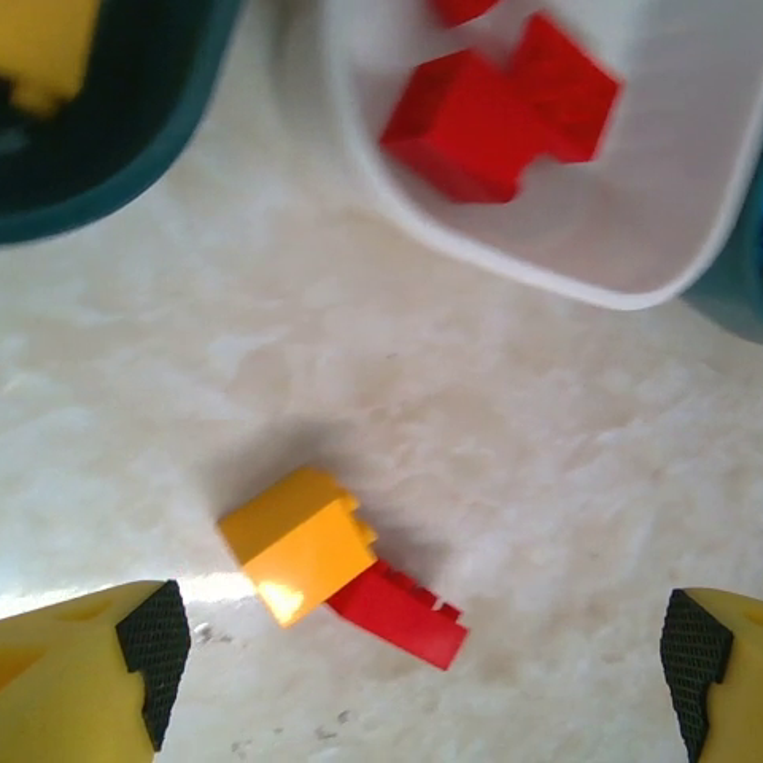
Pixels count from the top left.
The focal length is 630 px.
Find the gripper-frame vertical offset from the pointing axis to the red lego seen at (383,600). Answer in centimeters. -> 9.8 centimeters down
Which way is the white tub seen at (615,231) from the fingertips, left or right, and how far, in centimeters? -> 7.6 centimeters right
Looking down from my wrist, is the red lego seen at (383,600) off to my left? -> yes
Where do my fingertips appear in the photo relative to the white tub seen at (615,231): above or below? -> below
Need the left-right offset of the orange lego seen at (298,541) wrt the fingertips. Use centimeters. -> 4.1 centimeters left
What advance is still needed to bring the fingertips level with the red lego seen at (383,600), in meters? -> about 0.101 meters
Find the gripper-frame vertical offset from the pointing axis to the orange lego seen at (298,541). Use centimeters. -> 6.2 centimeters down
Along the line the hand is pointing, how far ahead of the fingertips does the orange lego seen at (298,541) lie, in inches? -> about 3.6 inches
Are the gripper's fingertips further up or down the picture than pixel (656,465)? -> down
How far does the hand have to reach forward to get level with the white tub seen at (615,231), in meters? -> about 0.182 meters
